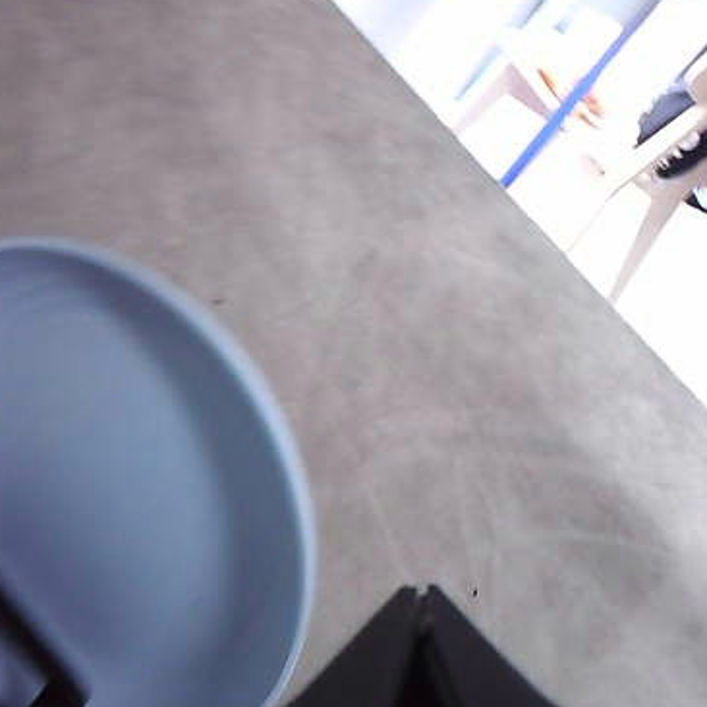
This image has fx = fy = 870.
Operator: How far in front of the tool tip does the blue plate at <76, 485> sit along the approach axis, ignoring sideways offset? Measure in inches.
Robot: approx. 8.3 in
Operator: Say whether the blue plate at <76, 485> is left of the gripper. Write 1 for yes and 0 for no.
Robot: 1
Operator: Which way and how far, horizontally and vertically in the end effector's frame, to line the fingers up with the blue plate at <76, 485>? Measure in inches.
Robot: left by 5.3 in; down by 2.7 in
